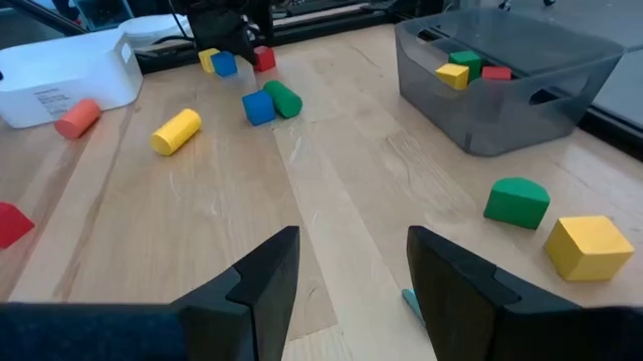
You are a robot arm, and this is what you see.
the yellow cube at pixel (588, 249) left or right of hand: right
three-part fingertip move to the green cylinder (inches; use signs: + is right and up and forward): -2.1, 0.2, 12.4
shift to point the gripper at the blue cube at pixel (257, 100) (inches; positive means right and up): -3.6, 0.4
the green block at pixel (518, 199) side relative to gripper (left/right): right
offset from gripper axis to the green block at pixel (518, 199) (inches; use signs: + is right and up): 5.2, -1.5
